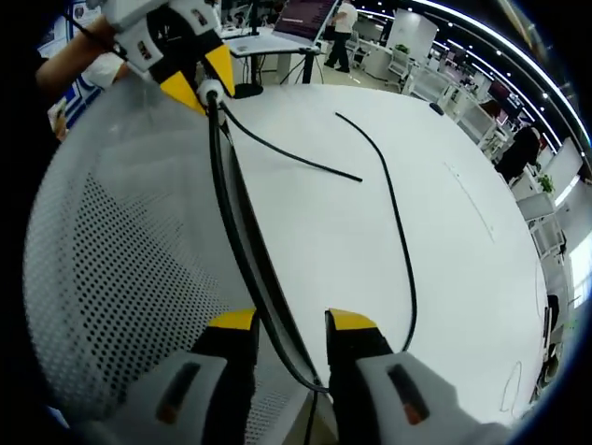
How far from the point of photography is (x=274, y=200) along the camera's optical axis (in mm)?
308

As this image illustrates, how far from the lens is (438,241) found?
12.24 inches

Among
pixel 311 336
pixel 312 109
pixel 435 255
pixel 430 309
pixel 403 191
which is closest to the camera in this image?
pixel 311 336

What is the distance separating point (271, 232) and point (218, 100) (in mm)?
197

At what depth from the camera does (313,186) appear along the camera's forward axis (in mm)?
332

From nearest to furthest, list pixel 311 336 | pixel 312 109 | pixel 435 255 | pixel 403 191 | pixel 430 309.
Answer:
pixel 311 336, pixel 430 309, pixel 435 255, pixel 403 191, pixel 312 109

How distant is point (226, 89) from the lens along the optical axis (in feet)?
0.40

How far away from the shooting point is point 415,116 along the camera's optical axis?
23.88 inches

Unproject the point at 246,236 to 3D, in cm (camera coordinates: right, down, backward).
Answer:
(-7.2, 2.0, -28.3)

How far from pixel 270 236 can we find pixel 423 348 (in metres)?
0.30

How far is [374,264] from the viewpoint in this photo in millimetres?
274

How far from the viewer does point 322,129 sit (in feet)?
1.40

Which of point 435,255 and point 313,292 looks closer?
point 313,292

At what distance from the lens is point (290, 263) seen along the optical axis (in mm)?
261

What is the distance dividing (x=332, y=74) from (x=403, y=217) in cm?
376.8

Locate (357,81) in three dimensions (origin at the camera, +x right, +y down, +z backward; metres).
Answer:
(1.121, -2.581, -2.823)

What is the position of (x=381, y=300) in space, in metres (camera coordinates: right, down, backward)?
(0.122, 0.111, -0.247)

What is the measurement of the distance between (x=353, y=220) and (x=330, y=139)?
0.21 metres

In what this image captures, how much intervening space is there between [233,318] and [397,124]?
2.182 ft

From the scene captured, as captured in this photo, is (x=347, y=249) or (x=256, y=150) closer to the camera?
(x=347, y=249)

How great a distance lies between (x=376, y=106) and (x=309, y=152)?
41.9cm

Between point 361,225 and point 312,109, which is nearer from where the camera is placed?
point 361,225

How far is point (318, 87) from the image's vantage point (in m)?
0.57
